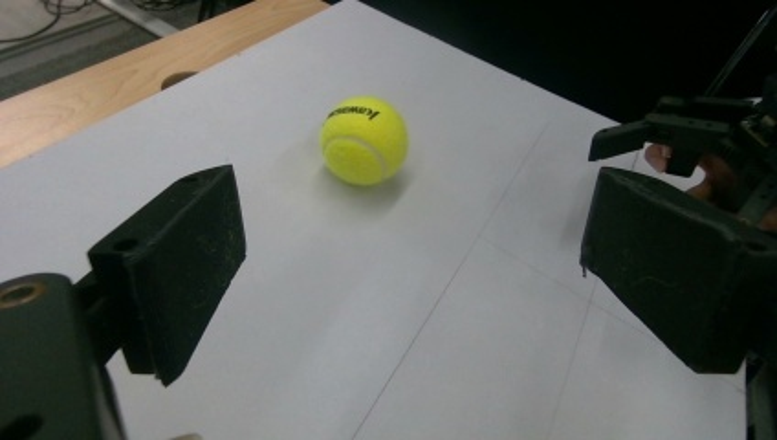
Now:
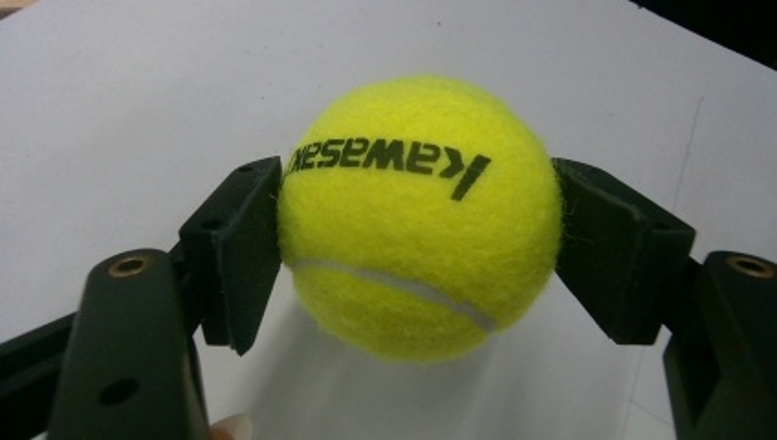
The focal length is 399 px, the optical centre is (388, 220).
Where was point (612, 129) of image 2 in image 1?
[491, 135]
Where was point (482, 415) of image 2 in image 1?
[403, 233]
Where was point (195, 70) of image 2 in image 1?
[280, 99]
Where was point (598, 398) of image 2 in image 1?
[459, 234]
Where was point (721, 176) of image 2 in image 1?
[549, 160]
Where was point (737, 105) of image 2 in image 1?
[569, 130]
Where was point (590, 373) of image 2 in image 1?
[458, 226]
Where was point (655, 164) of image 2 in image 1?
[512, 152]
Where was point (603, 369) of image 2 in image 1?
[465, 225]
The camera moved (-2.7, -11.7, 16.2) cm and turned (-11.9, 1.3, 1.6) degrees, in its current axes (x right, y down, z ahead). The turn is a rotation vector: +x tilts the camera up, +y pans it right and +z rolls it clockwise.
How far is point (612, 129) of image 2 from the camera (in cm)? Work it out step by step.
Same point in image 1: (491, 135)
Lens distortion: small
Corrected for the turn = (491, 135) rotated by (11.9, -1.3, -1.6) degrees = (484, 41)
Parallax in x = 484 - 612 = -128 px
Pixels from centre = 484 - 388 = 96 px
Depth = (focal length * move right - pixels from centre * move ahead) / parallax = (399 * (-2.7) - 96 * 16.2) / (-128) = (-1077.3 - 1555.2) / (-128) = -2632.5 / (-128) = 20.6 cm
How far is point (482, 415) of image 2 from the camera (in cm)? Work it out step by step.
Same point in image 1: (403, 233)
Lens distortion: small
Corrected for the turn = (403, 233) rotated by (11.9, -1.3, -1.6) degrees = (393, 149)
Parallax in y = 149 - 415 = -266 px
Pixels from centre = 149 - 220 = -71 px
Depth = (focal length * move down - pixels from centre * move ahead) / parallax = (399 * (-11.7) - (-71) * 16.2) / (-266) = (-4668.3 - (-1150.2)) / (-266) = -3518.1 / (-266) = 13.2 cm
